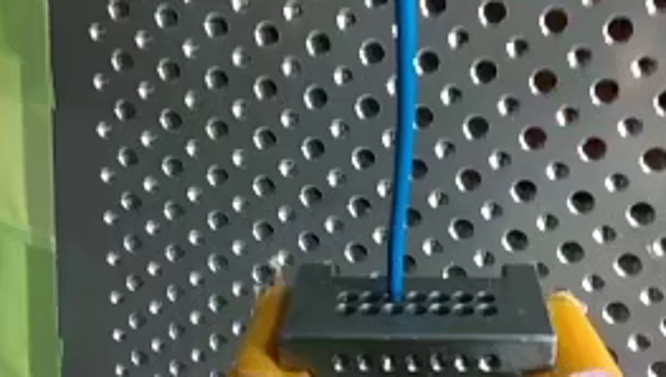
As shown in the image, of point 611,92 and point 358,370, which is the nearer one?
point 358,370

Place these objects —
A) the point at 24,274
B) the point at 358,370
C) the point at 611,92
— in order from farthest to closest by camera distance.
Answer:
the point at 24,274 → the point at 611,92 → the point at 358,370

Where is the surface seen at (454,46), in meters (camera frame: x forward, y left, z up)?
(0.257, -0.041, 0.048)

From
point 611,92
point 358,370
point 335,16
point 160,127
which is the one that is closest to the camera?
point 358,370

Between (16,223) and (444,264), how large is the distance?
199 millimetres

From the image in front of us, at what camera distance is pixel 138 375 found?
36.9 cm

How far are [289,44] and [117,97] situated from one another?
8.0 cm

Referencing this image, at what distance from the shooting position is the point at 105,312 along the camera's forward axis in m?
0.362

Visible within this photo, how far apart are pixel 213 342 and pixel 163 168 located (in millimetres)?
84

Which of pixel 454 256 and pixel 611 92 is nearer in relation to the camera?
pixel 611 92

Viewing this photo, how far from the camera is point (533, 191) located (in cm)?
26.9

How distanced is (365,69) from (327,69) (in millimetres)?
14

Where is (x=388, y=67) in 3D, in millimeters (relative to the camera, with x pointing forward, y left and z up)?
(267, -20, 43)

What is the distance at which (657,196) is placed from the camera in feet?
0.815

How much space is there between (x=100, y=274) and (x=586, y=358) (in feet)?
0.919

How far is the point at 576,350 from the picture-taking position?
11.4 cm

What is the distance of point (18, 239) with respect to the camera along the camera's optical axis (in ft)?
1.195

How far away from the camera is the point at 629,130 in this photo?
0.247 metres

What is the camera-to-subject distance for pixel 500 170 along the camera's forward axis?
266 mm

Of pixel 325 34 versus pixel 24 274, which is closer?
pixel 325 34

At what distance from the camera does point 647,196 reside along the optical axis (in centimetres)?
25.0

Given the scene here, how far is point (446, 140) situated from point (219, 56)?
3.59 inches

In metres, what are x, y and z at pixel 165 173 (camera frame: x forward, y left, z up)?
(0.319, 0.068, 0.006)
